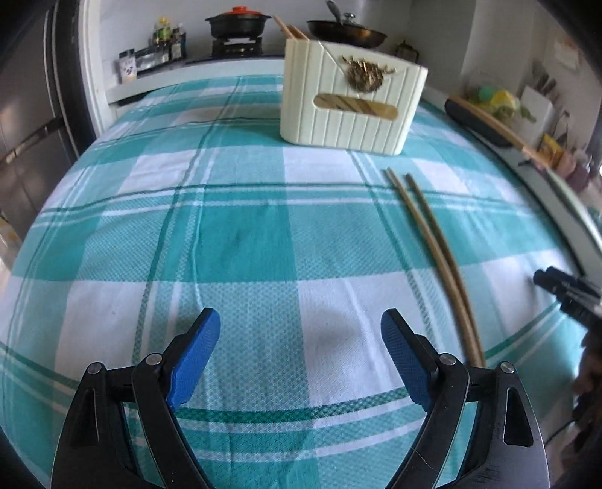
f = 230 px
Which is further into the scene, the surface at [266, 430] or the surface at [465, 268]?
surface at [465, 268]
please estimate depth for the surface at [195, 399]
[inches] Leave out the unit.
3.6
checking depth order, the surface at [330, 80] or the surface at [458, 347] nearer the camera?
surface at [458, 347]
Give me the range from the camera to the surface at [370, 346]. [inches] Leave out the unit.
4.7
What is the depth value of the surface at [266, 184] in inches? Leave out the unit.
7.9
